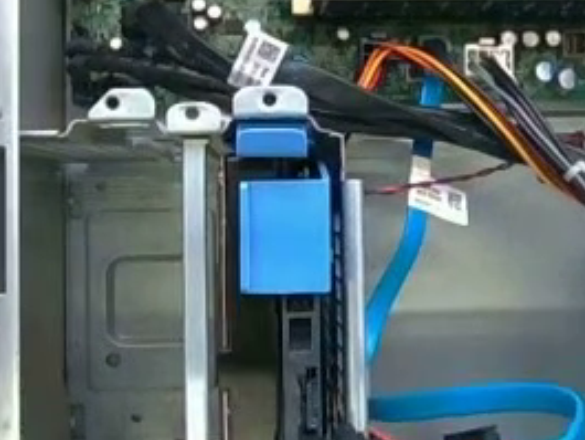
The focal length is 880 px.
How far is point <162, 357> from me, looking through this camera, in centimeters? From where the picture was taken, point <162, 357> is about 35.7 cm away.
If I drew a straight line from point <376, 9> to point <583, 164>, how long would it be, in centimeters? Taking depth into account, point <376, 9> and point <583, 164> are 9.6 cm apart.
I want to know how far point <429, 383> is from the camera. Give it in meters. The estimated depth of point <429, 383> from the camera is 0.366 m.
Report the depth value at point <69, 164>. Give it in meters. The estimated depth of point <69, 164> from the camera is 0.353 m.
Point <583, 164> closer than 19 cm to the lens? No
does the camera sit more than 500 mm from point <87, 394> No
